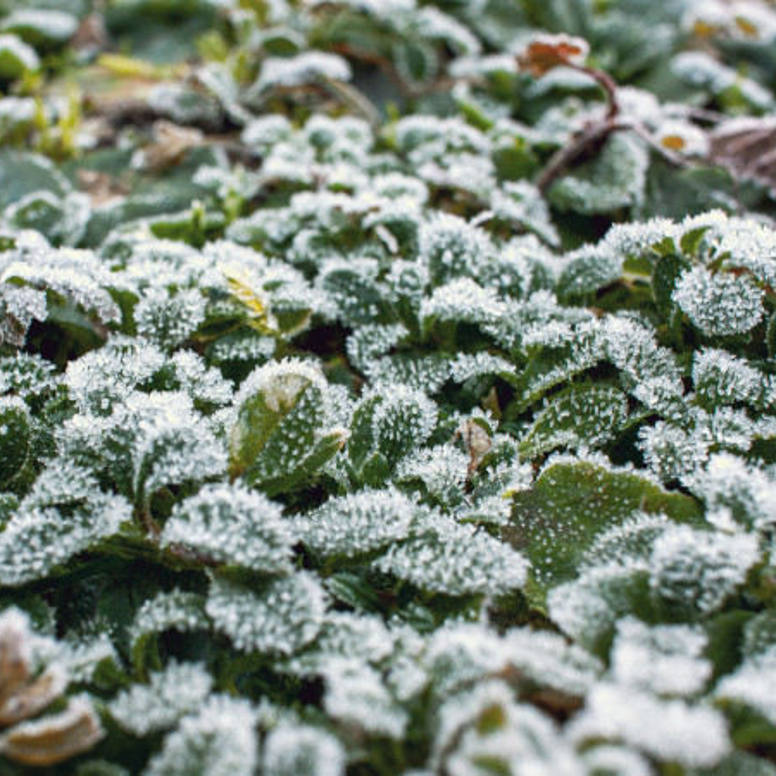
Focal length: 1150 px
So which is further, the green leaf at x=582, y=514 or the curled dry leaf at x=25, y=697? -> The green leaf
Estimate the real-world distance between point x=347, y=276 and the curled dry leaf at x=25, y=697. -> 9.0 centimeters
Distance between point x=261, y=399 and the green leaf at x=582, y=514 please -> 4.3 centimeters
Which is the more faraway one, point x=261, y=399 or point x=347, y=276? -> Point x=347, y=276
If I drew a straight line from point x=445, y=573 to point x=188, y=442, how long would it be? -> 3.3 centimeters
